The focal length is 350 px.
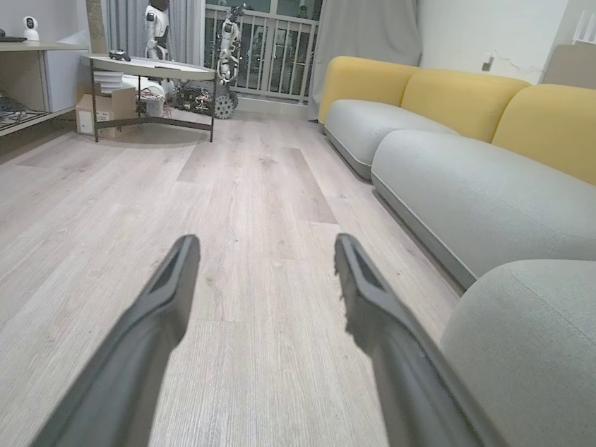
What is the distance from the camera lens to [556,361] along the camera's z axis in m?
0.487

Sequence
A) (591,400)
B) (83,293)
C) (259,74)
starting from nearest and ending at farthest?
(591,400) < (83,293) < (259,74)

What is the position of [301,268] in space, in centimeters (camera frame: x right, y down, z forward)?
(0.8, 14.1, 110.9)

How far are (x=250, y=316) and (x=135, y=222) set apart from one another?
59.2 cm

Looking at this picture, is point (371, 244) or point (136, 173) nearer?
point (371, 244)

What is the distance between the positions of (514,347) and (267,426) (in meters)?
0.433

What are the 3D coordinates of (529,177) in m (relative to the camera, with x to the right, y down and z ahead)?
(0.747, -0.150, 1.143)

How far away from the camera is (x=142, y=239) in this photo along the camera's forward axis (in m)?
1.106

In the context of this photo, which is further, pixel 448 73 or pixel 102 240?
pixel 448 73

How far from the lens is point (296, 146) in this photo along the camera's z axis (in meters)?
2.494

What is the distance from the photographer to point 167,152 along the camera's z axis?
6.356ft

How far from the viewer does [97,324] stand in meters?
0.767

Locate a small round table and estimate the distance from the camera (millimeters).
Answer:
[152, 68], 1830 millimeters

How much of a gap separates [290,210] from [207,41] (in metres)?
2.741

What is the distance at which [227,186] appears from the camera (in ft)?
5.312

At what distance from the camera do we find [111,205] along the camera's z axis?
127.3 cm

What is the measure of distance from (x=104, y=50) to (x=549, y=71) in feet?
9.184

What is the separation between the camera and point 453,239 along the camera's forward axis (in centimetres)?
113.7
